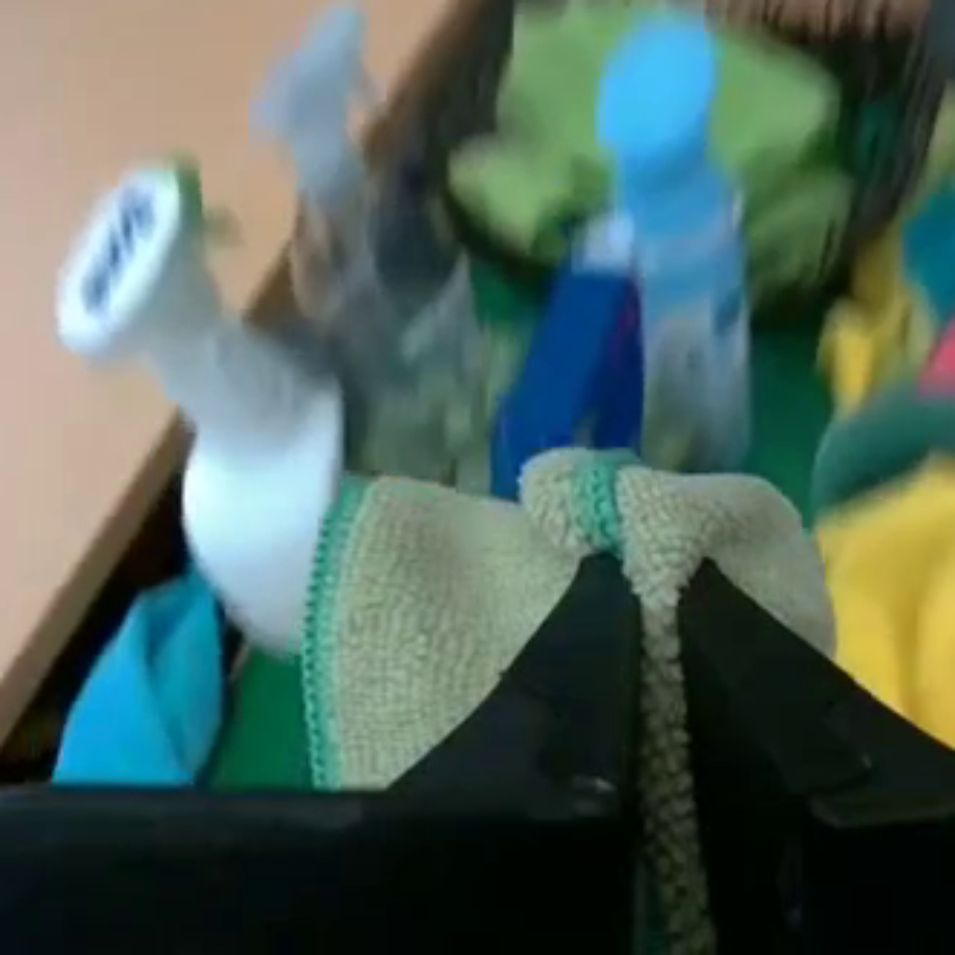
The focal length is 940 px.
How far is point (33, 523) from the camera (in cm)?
58.0
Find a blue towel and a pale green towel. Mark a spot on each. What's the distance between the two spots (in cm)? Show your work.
Blue towel: pixel (142, 719), depth ~ 47.3 cm
Pale green towel: pixel (445, 564), depth ~ 12.0 cm
Difference across the image ~ 22.5 cm
Depth difference = 47.3 - 12.0 = 35.3 cm
Total distance = sqrt(difference across the image**2 + depth difference**2) = sqrt(22.5**2 + 35.3**2) = 41.9 cm
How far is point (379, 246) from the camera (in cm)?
43.8
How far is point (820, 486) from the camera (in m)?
0.392
